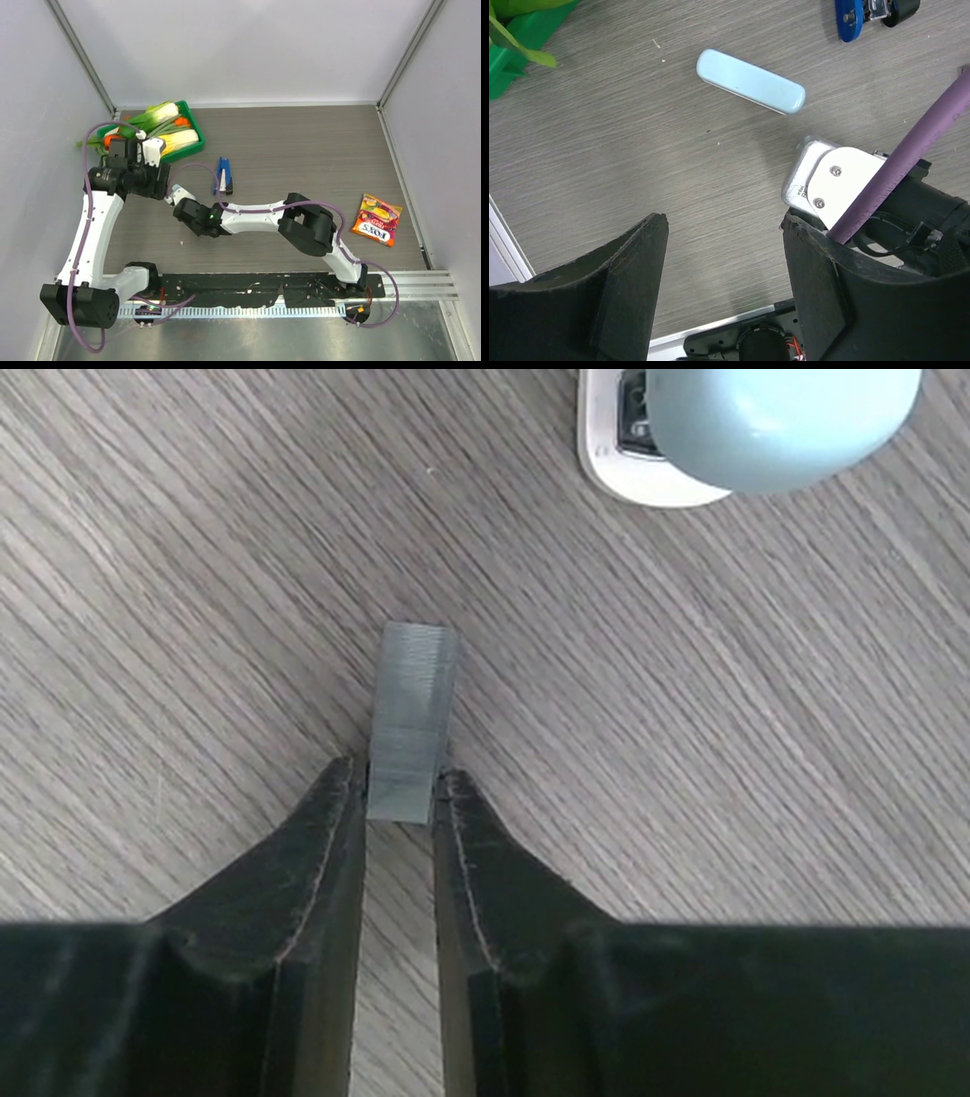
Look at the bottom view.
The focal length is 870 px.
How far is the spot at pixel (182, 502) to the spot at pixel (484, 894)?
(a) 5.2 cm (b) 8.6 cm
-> b
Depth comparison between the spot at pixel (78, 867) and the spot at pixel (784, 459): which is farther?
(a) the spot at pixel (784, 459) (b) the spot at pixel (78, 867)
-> b
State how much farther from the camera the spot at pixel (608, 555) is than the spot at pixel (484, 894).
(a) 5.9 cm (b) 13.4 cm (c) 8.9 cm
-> a
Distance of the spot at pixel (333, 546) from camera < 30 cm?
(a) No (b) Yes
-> b
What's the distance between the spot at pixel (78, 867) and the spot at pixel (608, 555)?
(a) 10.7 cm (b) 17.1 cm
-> a
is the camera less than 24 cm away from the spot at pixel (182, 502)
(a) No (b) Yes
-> b
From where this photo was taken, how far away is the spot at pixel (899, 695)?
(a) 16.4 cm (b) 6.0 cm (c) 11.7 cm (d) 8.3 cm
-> a
